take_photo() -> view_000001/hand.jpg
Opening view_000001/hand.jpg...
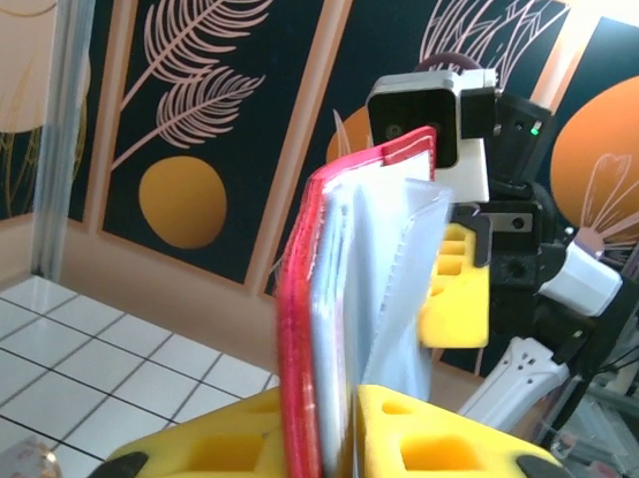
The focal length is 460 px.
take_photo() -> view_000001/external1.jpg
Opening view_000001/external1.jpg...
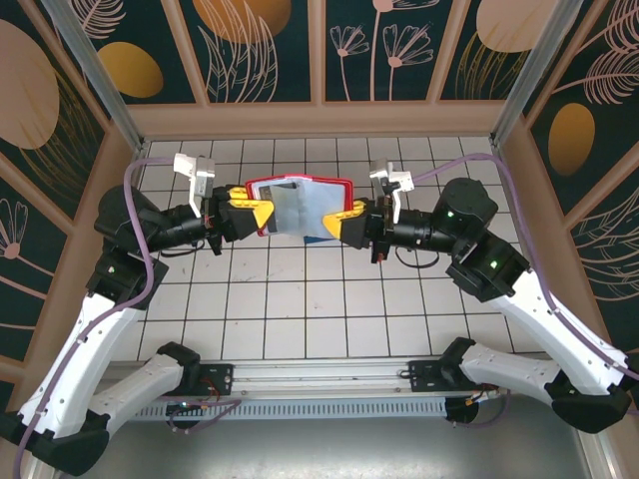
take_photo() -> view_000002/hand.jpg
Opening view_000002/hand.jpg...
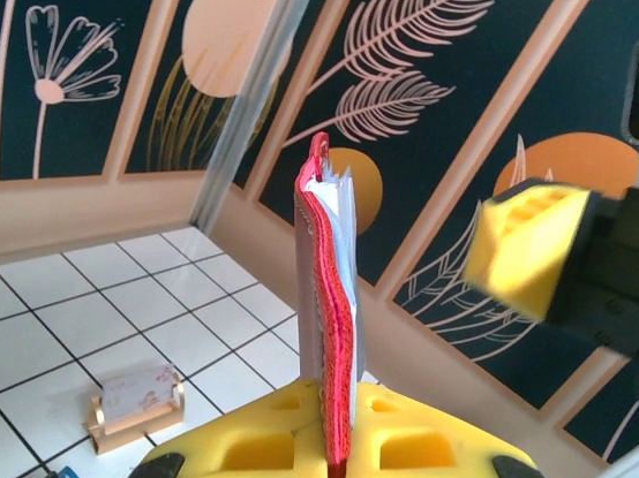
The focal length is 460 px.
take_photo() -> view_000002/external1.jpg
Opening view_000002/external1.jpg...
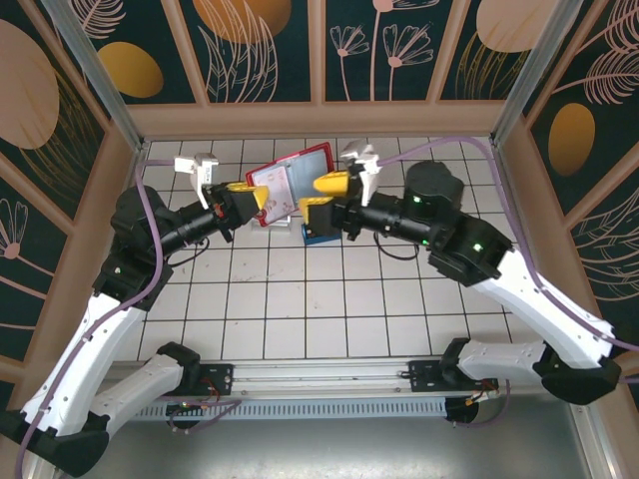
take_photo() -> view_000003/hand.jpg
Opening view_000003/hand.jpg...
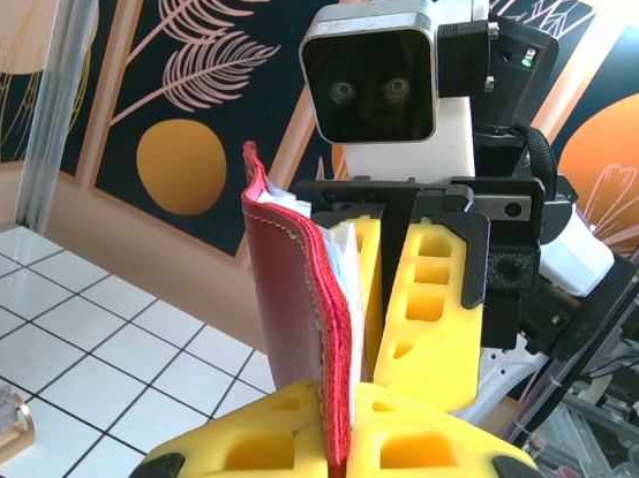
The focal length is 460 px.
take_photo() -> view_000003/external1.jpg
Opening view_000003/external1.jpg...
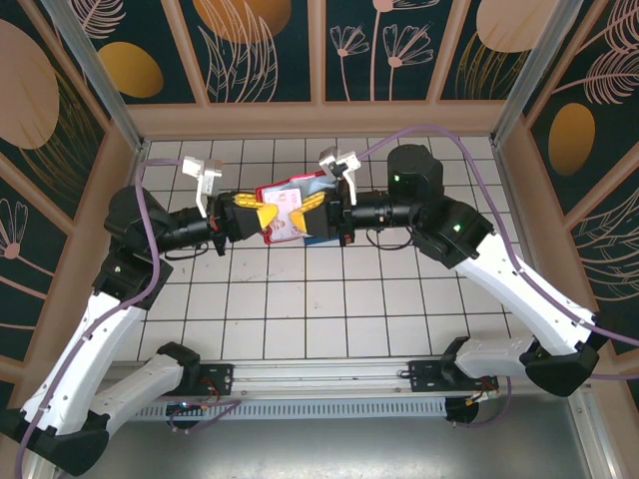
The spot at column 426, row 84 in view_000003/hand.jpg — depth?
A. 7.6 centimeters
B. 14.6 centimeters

B. 14.6 centimeters

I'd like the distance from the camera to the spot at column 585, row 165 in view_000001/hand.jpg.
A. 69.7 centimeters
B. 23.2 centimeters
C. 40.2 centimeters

A. 69.7 centimeters

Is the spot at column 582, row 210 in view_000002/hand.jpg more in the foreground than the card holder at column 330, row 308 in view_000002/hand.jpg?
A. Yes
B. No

B. No

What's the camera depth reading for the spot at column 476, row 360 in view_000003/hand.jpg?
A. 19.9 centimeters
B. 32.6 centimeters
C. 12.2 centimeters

C. 12.2 centimeters

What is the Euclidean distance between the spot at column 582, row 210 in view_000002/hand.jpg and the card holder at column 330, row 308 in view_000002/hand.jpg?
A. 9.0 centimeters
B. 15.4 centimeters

B. 15.4 centimeters

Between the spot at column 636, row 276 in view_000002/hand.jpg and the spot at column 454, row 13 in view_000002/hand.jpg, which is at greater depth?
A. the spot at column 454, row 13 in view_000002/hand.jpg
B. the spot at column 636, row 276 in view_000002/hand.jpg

A. the spot at column 454, row 13 in view_000002/hand.jpg

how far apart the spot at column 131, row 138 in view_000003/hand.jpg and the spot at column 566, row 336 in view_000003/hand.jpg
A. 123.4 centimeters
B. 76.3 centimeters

B. 76.3 centimeters

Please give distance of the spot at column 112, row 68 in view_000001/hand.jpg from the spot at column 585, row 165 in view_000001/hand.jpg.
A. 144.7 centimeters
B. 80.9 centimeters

B. 80.9 centimeters

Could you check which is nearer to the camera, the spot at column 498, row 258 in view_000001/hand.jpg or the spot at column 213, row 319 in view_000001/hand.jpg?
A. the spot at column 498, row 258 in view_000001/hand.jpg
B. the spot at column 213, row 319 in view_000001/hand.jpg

A. the spot at column 498, row 258 in view_000001/hand.jpg

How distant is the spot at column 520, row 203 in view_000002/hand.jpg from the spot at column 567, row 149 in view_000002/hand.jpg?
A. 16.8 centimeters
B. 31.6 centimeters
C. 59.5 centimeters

C. 59.5 centimeters

